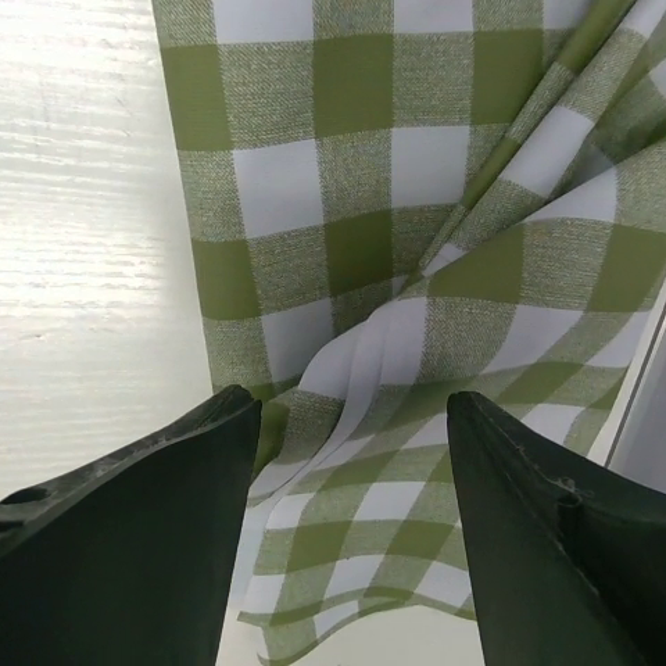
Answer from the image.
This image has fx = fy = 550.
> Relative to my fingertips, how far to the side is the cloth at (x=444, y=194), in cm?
right: 2.8 cm
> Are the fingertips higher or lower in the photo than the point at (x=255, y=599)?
higher
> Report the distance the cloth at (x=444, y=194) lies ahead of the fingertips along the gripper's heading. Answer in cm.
6.4 cm
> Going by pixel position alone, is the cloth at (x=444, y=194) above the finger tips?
yes
